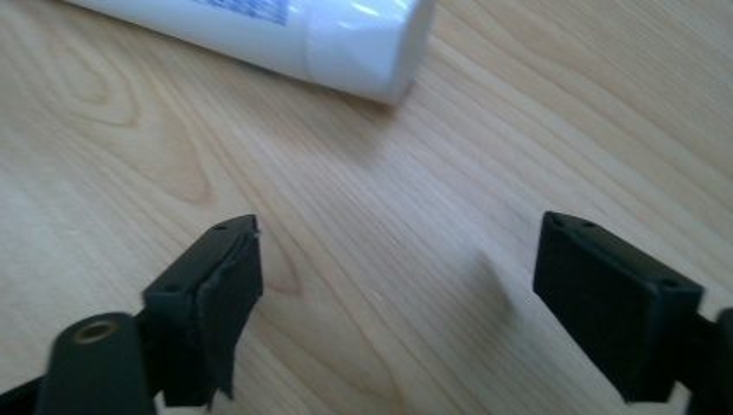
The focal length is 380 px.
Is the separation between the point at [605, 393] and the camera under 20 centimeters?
yes
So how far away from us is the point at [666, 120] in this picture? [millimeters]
140 millimeters from the camera.
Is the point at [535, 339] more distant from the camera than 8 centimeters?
yes
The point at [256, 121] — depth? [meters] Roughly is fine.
Its depth is about 0.13 meters.
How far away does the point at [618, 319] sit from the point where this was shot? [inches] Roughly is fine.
The depth is 3 inches.
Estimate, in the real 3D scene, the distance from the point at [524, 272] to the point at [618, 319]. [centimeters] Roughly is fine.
roughly 5 centimeters
